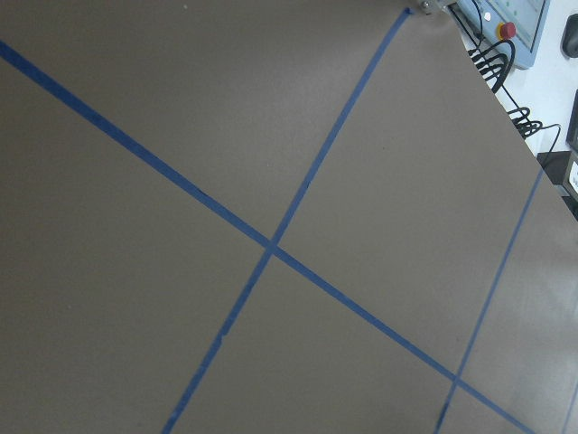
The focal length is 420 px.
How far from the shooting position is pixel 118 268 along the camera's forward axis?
14.40 inches

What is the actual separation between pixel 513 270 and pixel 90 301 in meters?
0.645

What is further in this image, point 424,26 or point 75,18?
point 424,26

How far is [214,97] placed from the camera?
0.404 meters

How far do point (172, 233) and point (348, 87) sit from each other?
0.867 ft

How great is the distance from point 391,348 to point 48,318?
15.95 inches

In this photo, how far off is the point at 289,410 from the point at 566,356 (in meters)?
0.651

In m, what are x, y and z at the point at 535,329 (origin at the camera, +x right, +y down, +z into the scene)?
(0.441, 0.199, 0.750)

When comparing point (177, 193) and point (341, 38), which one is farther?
point (341, 38)

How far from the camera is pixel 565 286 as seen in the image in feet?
2.634

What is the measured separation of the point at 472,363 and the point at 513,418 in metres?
0.176

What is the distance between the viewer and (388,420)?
1.835 ft

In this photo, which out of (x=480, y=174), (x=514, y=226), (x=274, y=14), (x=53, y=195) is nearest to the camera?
(x=53, y=195)

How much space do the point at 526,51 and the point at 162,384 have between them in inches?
34.80

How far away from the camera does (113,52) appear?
353 mm

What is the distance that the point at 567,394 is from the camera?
83.5 centimetres

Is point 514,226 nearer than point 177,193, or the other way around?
point 177,193

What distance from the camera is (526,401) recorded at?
0.750 metres

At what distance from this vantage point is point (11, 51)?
31.5 cm

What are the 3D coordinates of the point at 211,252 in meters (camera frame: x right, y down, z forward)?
(-0.076, 0.033, 0.411)

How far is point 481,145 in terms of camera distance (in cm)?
63.4

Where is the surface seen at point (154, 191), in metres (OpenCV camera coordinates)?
(-0.121, -0.025, 0.379)

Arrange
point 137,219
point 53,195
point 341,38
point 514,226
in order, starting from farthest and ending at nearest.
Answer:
point 514,226, point 341,38, point 137,219, point 53,195
